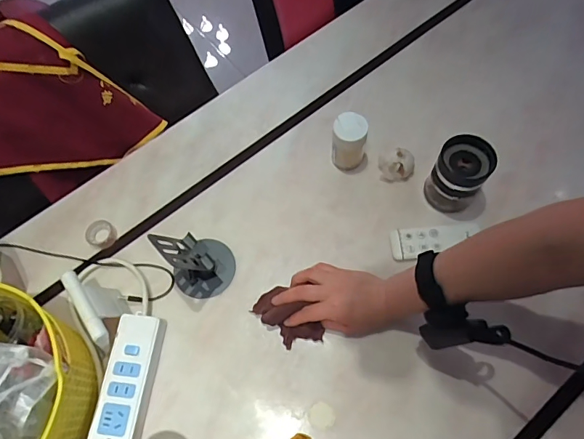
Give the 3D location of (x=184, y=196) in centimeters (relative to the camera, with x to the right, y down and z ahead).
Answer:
(-17.6, -3.7, 69.7)

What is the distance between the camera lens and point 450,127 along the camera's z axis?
2.541 ft

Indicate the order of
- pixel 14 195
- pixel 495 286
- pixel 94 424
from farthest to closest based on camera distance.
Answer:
1. pixel 14 195
2. pixel 94 424
3. pixel 495 286

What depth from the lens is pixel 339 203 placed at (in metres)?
0.679

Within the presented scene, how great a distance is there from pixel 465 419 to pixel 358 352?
0.152m

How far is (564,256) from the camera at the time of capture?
372 millimetres

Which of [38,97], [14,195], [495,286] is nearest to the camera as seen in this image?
[495,286]

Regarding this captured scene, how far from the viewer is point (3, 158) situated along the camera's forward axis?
0.613m

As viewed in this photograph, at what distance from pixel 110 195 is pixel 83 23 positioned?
0.840 ft

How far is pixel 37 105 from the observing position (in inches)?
23.54

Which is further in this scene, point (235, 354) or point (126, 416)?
point (235, 354)

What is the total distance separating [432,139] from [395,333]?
351 millimetres

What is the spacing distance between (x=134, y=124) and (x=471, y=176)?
526 mm

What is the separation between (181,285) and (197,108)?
340 mm

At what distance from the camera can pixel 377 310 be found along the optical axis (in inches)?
21.26

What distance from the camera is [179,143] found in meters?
0.707

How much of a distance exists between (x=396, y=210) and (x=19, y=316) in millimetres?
537

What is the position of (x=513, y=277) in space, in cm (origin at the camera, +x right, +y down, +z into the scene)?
(21.4, 5.6, 41.2)

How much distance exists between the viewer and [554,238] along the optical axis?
0.376 metres

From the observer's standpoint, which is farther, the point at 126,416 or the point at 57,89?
the point at 57,89

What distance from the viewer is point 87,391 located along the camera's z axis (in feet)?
1.721

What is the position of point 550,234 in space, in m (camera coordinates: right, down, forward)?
(0.229, 0.013, 0.378)

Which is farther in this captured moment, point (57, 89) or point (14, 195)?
point (14, 195)
